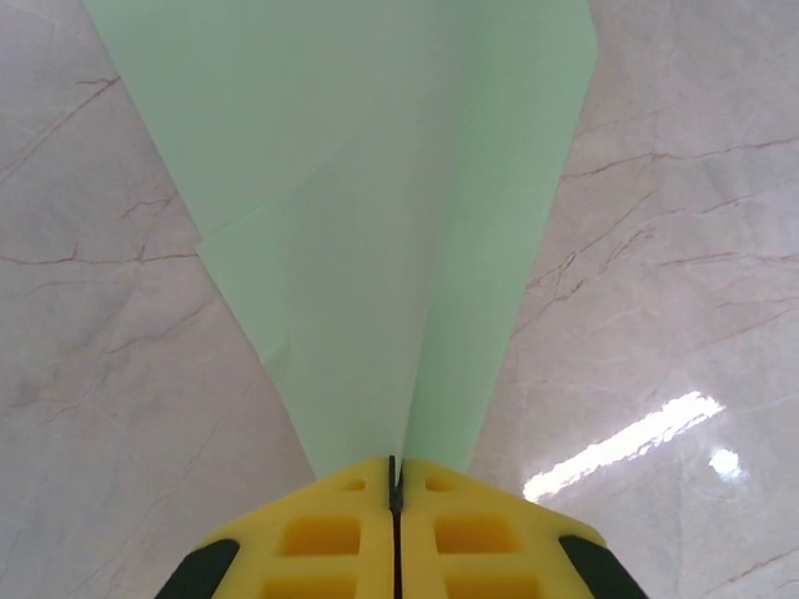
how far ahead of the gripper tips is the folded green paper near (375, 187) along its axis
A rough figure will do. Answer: approx. 4 centimeters
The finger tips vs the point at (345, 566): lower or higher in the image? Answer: higher
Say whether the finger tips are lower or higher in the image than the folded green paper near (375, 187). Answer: lower
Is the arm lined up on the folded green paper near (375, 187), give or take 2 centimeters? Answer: nope
